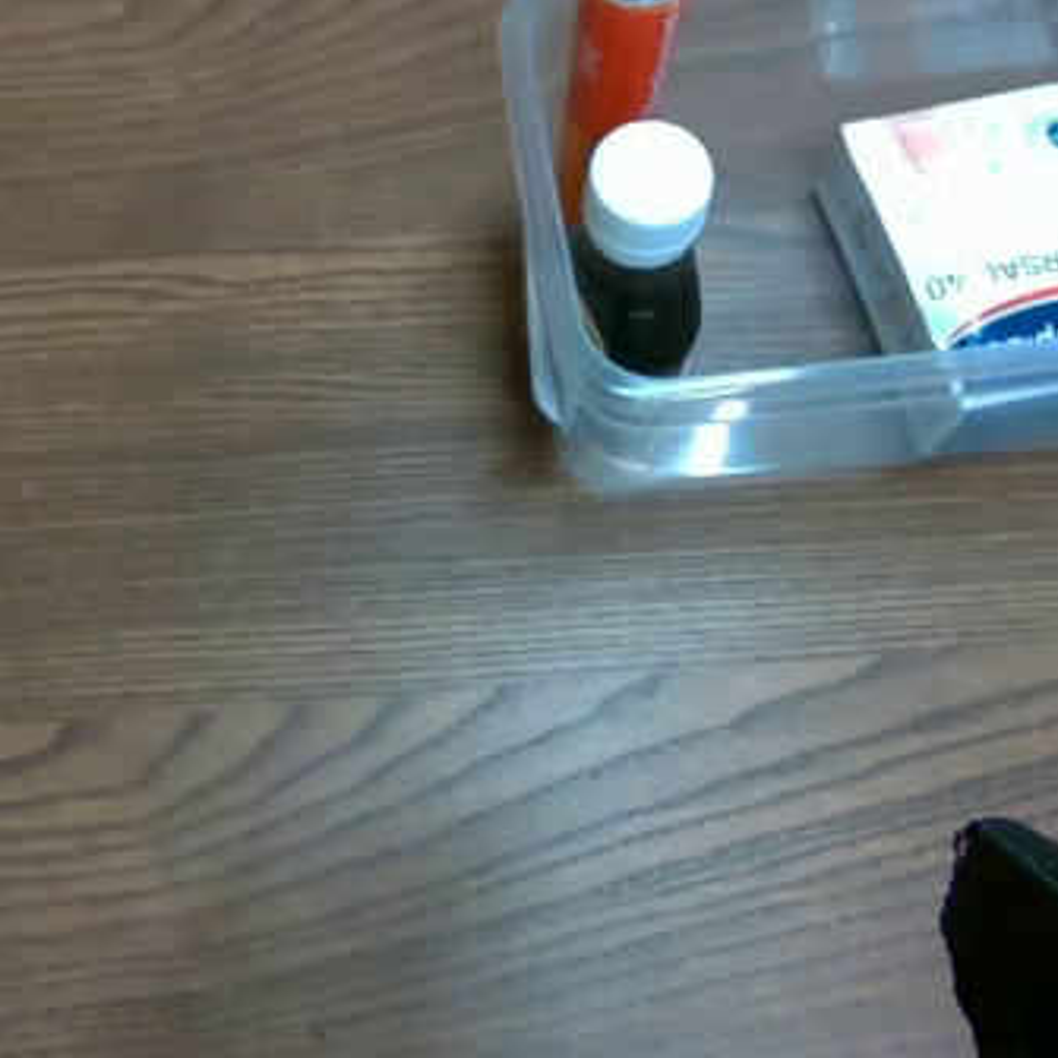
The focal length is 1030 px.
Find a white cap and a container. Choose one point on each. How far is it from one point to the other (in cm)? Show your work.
White cap: pixel (652, 162), depth ≈ 24.2 cm
Container: pixel (863, 30), depth ≈ 31.0 cm
Difference in the image plane ≈ 10.0 cm
Depth difference = 31.0 - 24.2 = 6.8 cm
Total distance = sqrt(difference in the image plane^2 + depth difference^2) = sqrt(10.0^2 + 6.8^2) = 12.1 cm
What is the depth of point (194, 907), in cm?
29.5
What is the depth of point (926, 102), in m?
0.350
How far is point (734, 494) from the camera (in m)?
0.337
